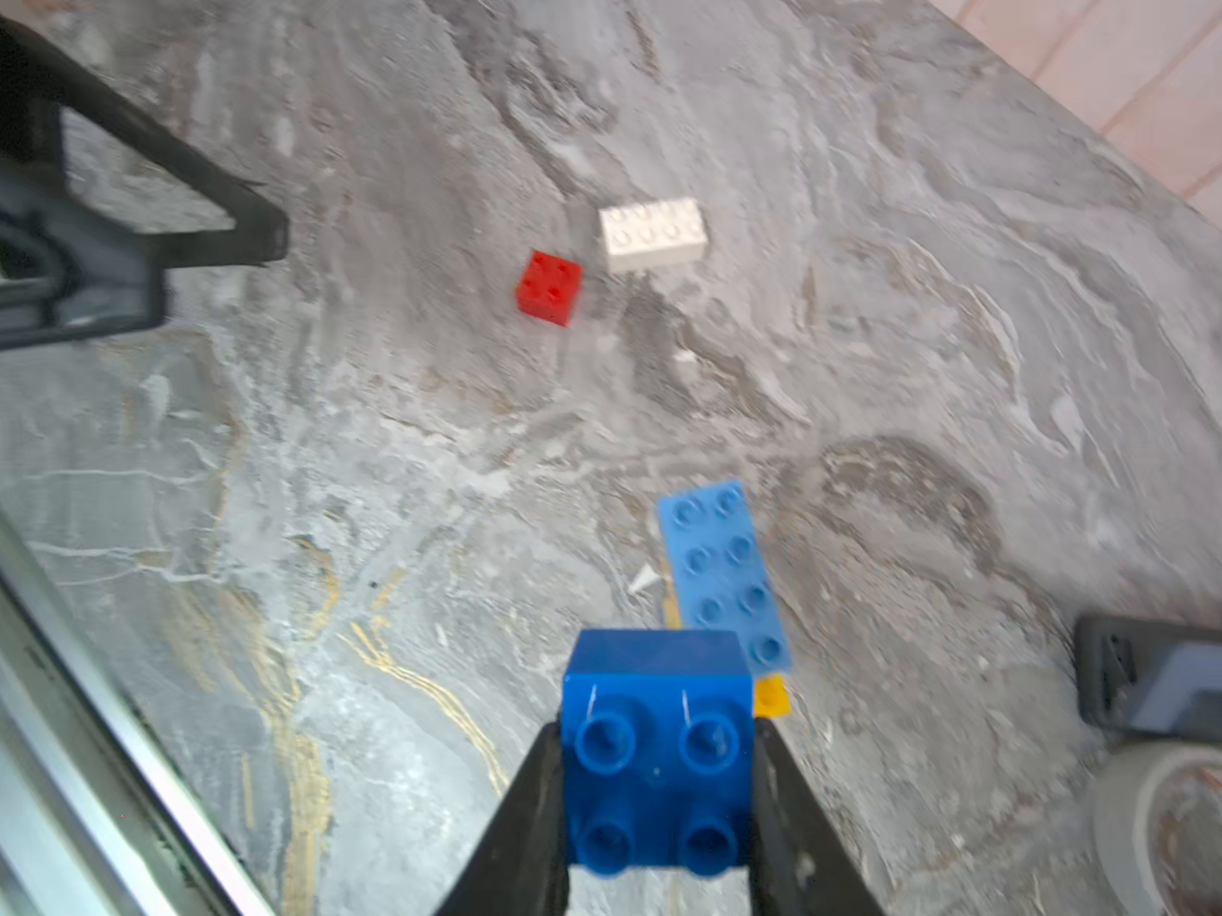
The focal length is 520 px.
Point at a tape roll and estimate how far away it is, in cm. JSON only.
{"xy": [1196, 835], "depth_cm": 26.6}
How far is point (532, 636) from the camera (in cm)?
28.3
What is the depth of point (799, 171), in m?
0.383
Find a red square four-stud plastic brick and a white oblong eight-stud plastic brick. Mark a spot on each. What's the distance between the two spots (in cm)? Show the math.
Red square four-stud plastic brick: at (548, 287), depth ≈ 31.7 cm
White oblong eight-stud plastic brick: at (651, 233), depth ≈ 33.1 cm
Gap across the image ≈ 7.3 cm
Depth gap = 33.1 - 31.7 = 1.4 cm
Distance = sqrt(gap across the image^2 + depth gap^2) = sqrt(7.3^2 + 1.4^2) = 7.4 cm
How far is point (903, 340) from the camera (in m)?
0.351
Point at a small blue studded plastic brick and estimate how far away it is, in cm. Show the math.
Position in the image: (723, 590)
Edges: (676, 597), (766, 572)
Apparent size = sqrt((766 - 676)^2 + (597 - 572)^2) = 93 px
Real size ≈ 3.5 cm
Distance from the camera = focal length * real size / apparent size = 520 * 3.5 / 93 = 19.6 cm
